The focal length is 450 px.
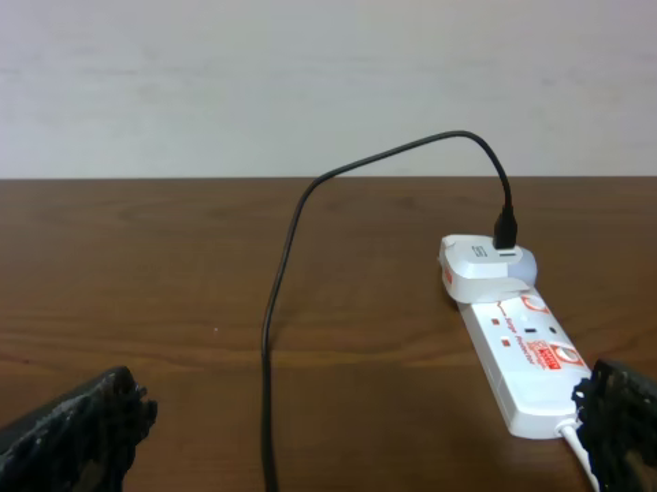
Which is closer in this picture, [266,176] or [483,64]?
[483,64]

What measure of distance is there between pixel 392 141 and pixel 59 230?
0.415m

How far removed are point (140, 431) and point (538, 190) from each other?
0.577 m

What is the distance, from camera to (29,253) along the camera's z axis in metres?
0.463

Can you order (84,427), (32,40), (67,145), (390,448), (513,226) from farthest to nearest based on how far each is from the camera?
(67,145) → (32,40) → (513,226) → (390,448) → (84,427)

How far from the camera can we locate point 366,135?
0.598 metres

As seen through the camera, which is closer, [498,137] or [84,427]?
[84,427]

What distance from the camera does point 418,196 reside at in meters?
0.551

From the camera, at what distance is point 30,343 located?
0.352m

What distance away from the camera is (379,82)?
0.563m

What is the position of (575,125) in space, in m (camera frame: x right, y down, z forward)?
(0.338, -0.166, 0.585)

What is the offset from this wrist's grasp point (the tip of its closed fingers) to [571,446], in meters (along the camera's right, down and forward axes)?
(0.138, 0.084, 0.157)

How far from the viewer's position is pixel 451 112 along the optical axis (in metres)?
0.581

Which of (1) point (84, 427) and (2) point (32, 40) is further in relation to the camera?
(2) point (32, 40)

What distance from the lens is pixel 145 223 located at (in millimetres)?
510

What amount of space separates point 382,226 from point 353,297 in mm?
128

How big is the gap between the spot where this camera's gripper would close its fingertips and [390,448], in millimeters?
191

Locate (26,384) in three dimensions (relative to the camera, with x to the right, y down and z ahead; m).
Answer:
(-0.208, 0.096, 0.317)

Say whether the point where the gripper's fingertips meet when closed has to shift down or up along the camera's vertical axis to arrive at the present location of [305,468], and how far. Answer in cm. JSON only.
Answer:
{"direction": "down", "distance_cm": 9.3}

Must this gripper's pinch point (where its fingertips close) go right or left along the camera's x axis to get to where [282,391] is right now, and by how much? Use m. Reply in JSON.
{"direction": "left", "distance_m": 0.036}

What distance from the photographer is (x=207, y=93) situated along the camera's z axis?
0.561 m

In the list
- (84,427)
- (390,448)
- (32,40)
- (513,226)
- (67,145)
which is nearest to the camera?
(84,427)

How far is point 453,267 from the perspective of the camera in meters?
0.332

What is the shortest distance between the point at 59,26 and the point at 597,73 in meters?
0.658

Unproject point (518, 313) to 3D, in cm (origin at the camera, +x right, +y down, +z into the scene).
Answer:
(14.3, 5.1, 32.7)

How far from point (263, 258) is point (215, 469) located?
218 mm

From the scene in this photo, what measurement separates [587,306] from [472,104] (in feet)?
1.050
